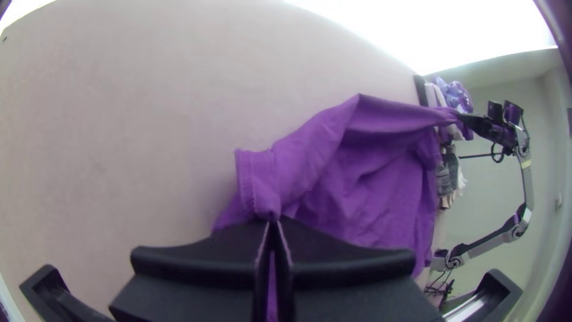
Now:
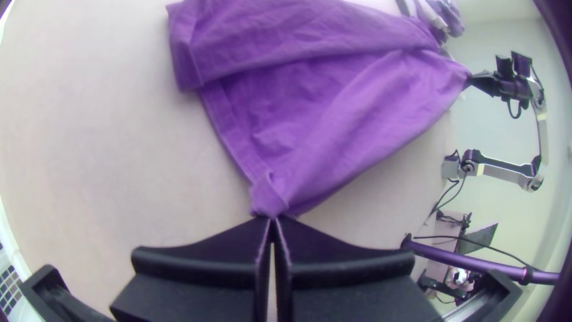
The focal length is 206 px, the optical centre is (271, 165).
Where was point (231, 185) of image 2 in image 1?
out of view
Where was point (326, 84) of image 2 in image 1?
hidden
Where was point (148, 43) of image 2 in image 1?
hidden
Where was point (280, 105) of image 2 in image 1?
hidden
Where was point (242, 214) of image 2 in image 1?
out of view
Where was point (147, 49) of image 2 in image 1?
hidden
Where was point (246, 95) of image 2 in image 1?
hidden
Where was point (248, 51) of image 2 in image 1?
hidden
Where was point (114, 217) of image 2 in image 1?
out of view
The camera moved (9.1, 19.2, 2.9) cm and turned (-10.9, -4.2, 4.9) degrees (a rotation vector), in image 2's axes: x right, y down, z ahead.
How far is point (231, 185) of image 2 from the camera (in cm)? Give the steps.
Same point in image 1: out of view, so can't triangulate
Estimated depth ~ 18.3 cm
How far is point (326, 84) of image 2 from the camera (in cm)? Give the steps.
Same point in image 1: hidden, so can't triangulate
Estimated depth ~ 20.9 cm
